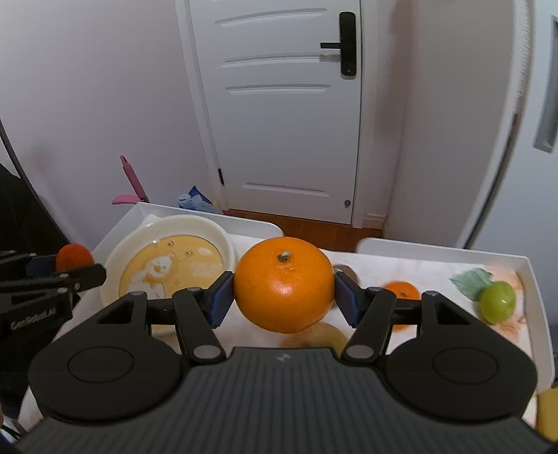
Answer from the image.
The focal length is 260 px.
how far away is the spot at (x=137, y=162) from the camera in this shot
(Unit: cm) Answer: Maybe 91.1 cm.
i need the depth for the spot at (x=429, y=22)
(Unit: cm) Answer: 45.5 cm.
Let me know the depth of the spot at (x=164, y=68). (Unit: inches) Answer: The depth is 36.0 in.
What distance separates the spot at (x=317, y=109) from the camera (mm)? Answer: Approximately 1055 mm.
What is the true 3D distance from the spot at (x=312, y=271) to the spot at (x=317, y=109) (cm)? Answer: I'd say 106.4 cm.
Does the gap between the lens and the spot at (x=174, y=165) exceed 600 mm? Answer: Yes
